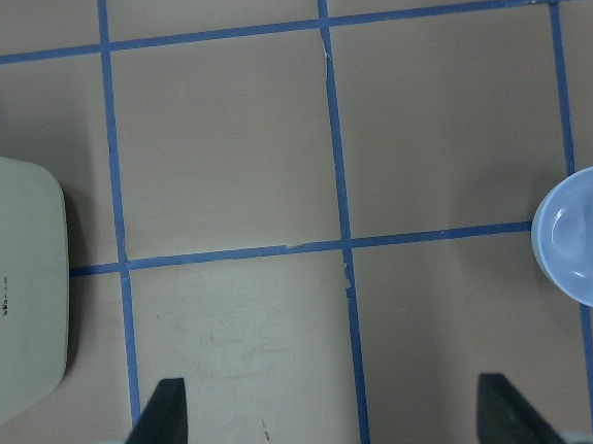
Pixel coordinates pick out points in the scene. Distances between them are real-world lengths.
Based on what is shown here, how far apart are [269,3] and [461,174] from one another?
0.264 meters

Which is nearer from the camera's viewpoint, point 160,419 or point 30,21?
point 160,419

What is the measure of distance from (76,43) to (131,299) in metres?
0.273

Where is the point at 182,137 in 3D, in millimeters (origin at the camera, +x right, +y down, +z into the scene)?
(-119, -88, 501)

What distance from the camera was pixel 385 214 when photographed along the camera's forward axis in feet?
1.640

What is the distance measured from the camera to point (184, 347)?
0.513 meters

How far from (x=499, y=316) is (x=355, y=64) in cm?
30.1

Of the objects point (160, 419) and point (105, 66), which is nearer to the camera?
point (160, 419)

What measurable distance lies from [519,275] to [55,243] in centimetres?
46.6

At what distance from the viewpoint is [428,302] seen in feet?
1.653

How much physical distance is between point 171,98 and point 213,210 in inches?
4.90

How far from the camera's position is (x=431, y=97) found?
49.1 centimetres

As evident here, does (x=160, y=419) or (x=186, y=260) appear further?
(x=186, y=260)

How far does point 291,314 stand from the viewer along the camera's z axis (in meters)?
0.508

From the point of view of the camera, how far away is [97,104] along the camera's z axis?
501 millimetres

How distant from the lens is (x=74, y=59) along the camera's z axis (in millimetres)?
498

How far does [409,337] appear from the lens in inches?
19.94

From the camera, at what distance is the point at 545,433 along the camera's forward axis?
0.117 metres

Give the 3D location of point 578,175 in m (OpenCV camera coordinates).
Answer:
(0.264, -0.044, 0.450)

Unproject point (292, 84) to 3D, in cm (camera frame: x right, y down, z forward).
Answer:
(-0.4, -14.1, 49.4)

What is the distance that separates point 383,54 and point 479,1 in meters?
0.110
